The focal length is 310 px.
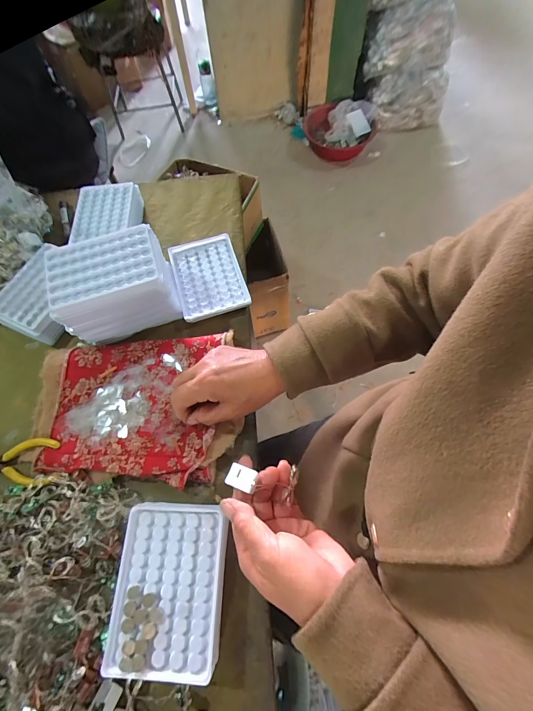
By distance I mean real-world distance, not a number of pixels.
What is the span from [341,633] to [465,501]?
0.116 m

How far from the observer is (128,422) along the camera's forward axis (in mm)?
360

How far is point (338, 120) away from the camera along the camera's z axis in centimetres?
152.6

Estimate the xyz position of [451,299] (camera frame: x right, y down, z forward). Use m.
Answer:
(0.164, -0.050, 0.276)

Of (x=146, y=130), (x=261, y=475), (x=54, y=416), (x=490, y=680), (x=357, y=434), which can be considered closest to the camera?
(x=490, y=680)

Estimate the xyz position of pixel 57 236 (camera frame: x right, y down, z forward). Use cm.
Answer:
(-33.4, -19.1, 49.0)

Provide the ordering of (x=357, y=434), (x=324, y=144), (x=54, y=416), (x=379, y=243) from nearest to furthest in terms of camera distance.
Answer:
(x=54, y=416), (x=357, y=434), (x=379, y=243), (x=324, y=144)

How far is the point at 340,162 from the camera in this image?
1538 millimetres

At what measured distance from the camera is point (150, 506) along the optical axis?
1.021 ft

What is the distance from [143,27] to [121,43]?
164 mm

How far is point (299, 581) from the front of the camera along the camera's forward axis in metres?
0.217

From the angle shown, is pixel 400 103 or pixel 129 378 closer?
pixel 129 378

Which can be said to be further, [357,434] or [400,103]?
[400,103]

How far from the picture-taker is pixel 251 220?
96.3 cm

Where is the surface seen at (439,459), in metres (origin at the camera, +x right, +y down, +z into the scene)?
(0.113, 0.068, 0.203)

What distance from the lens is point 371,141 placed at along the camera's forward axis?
1497mm

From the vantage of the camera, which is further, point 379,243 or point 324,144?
point 324,144

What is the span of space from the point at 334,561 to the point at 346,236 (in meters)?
1.307

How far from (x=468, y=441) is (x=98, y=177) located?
109.0 cm

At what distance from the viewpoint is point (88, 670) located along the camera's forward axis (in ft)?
0.894

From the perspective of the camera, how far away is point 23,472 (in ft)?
1.162

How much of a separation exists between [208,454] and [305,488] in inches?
6.48

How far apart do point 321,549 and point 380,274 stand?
0.277 metres
